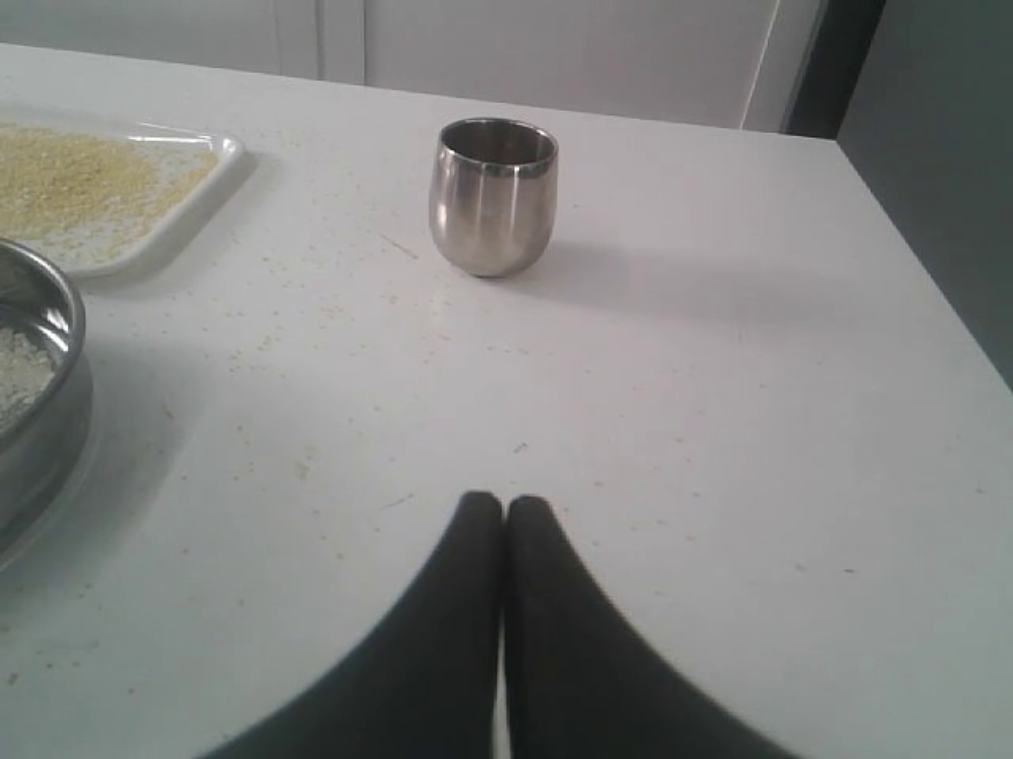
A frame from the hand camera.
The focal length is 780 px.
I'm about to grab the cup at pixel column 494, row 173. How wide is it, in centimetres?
approx. 7.1cm
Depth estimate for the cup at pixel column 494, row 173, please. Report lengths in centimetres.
approx. 41.6cm
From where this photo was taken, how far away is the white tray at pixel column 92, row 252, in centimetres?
approx. 45.2cm
